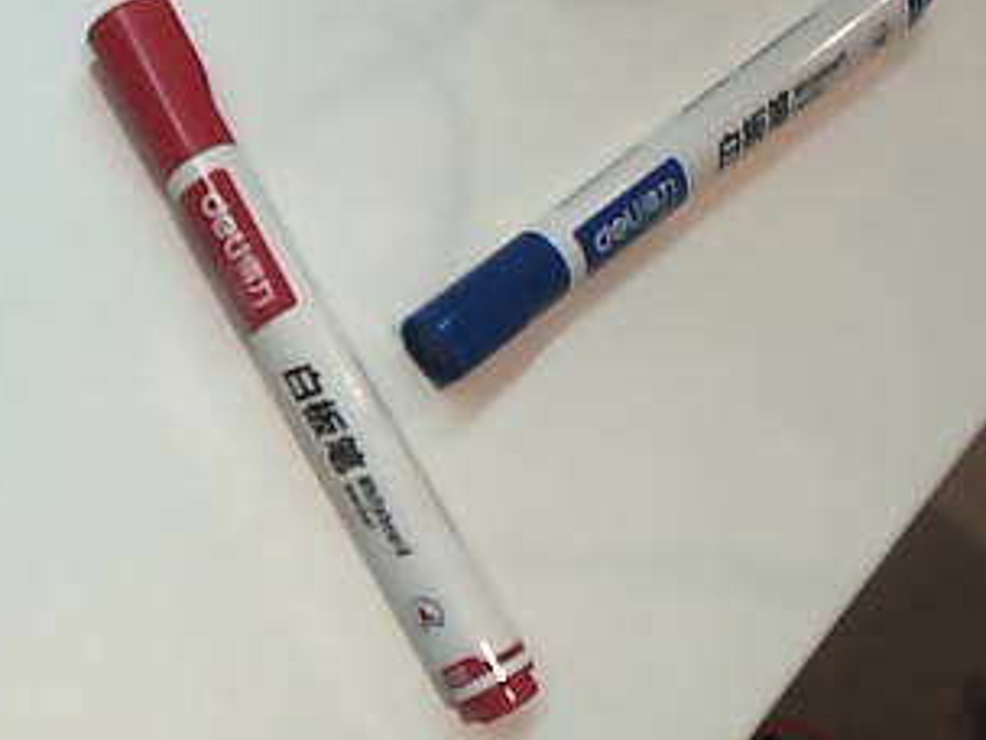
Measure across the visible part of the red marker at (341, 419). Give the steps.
Actual span ≈ 14.3 cm
Endpoints: (115, 7), (504, 715)
Apparent span = √((504 − 115)² + (715 − 7)²) = 808 px
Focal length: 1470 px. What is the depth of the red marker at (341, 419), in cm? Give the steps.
Depth = focal length × actual span ÷ apparent span = 1470 × 14.3 ÷ 808 = 26.0 cm
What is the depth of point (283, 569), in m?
0.262
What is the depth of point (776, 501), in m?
0.291
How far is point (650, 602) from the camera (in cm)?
27.9
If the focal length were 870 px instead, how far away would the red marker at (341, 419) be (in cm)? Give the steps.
Depth = focal length × actual span ÷ apparent span = 870 × 14.3 ÷ 808 = 15.4 cm
